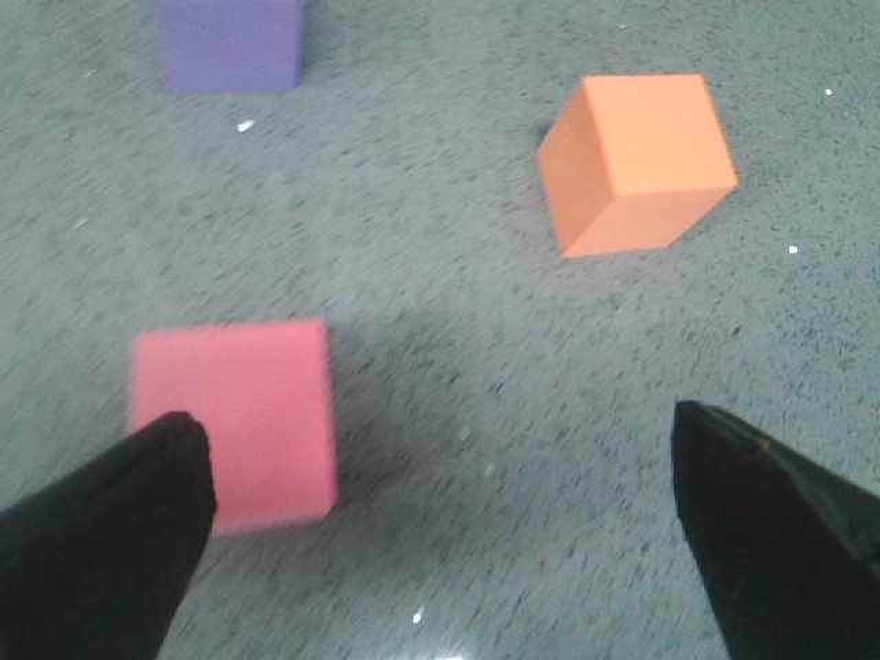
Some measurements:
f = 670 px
How wide must the gripper open to fit around the orange cube at pixel (635, 162)? No need to be exact. Answer: Around 84 mm
camera to the purple cube at pixel (230, 40) distance pls
No need to be exact. Answer: Around 293 mm
Give me the range from the camera to the red cube at pixel (235, 421). No need to be exact. Answer: Around 213 mm
